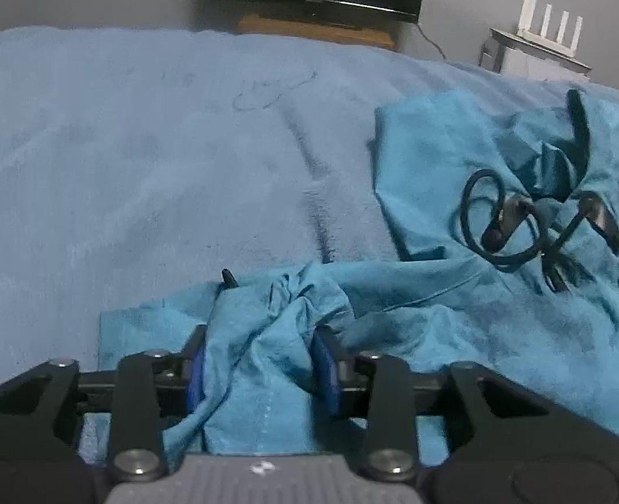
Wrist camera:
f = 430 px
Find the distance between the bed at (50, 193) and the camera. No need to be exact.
0.28 m
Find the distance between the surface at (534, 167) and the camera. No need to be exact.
0.34 m
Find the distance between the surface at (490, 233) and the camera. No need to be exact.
0.30 m
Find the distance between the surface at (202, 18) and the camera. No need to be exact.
1.54 m
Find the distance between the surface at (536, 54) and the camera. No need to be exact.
1.39 m
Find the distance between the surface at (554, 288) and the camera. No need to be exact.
0.28 m
